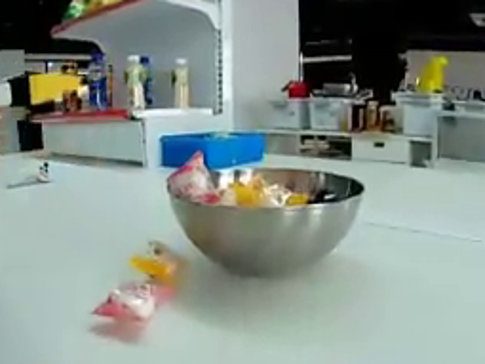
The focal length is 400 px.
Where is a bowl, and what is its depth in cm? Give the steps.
Location: (246, 239)
Endpoints: (179, 222), (352, 222)
Size in pixels = 352 - 179 = 173 px
Physical size ≈ 15.7 cm
Depth = focal length · physical size / size in pixels = 400 · 15.7 / 173 = 36.3 cm
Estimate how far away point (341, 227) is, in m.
0.35
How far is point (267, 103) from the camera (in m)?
3.14
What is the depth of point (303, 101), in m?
2.89
